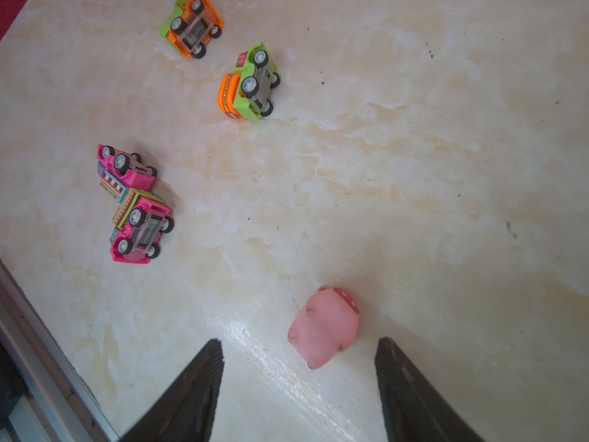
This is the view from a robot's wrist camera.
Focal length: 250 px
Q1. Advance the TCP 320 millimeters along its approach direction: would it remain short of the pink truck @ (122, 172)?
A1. No

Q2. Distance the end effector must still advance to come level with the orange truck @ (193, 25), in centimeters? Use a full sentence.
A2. Measured along the approach axis, the fingertips are short of the orange truck @ (193, 25) by 19.9 centimeters.

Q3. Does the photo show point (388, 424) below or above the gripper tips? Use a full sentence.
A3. In the photo, point (388, 424) is below the gripper tips.

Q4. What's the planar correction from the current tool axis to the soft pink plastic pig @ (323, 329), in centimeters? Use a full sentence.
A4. The in-plane displacement from the gripper axis to the soft pink plastic pig @ (323, 329) amounts to 1.5 centimeters right and 2.7 centimeters down.

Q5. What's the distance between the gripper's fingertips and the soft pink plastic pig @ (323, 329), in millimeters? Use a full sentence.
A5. The gap between the jaw tips and the soft pink plastic pig @ (323, 329) is about 44 millimeters.

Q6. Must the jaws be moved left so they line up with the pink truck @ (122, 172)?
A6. Yes

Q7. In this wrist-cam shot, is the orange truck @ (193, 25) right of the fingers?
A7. No

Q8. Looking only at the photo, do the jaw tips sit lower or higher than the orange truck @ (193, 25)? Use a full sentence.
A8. In the photo, the jaw tips appear lower than the orange truck @ (193, 25).

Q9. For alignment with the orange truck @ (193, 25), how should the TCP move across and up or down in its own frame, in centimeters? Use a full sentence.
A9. Aligning the claw with the orange truck @ (193, 25) in the gripper's frame takes 8.8 centimeters left and 12.5 centimeters up.

